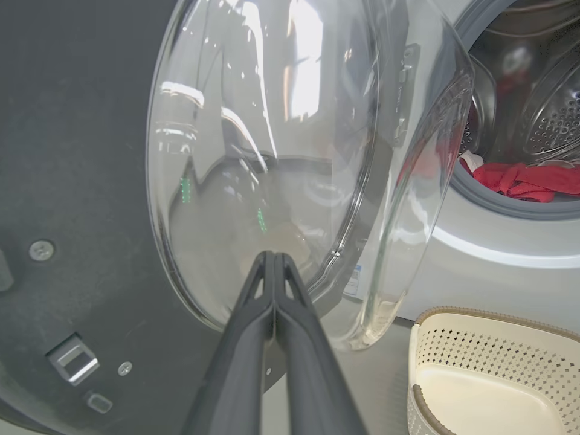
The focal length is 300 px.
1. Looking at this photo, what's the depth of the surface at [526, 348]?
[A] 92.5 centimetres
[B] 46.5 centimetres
B
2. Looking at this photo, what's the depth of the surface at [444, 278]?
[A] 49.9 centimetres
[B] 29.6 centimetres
A
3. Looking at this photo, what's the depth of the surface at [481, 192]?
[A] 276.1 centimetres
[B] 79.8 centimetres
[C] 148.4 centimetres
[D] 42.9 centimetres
D
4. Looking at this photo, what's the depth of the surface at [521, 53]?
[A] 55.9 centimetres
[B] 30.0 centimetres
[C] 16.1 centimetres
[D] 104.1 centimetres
A
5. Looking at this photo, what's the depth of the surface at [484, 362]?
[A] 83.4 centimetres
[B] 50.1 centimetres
B
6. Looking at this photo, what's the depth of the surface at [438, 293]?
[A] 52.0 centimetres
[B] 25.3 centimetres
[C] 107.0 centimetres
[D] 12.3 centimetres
A
